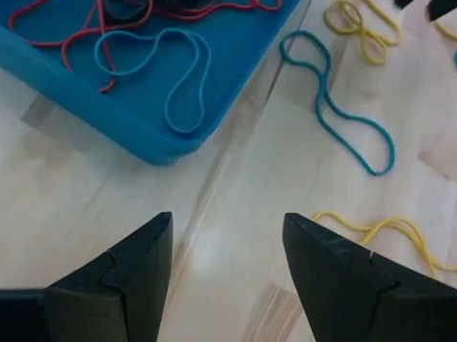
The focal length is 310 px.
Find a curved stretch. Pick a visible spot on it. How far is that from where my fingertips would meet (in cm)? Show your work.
Where the fingertips would meet: pixel (230, 226), depth ~ 11.0 cm
Curved stretch: pixel (321, 73), depth ~ 25.0 cm
Forward = object depth - fingertip depth = 25.0 - 11.0 = 14.0 cm
Right of the fingertips ~ 8.6 cm
Down from the fingertips ~ -9.8 cm
Distance = sqrt(forward**2 + right**2 + down**2) = sqrt(14.0**2 + 8.6**2 + (-9.8)**2) = 19.1 cm
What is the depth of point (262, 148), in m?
0.222
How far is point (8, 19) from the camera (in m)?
0.199
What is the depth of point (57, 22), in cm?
20.7
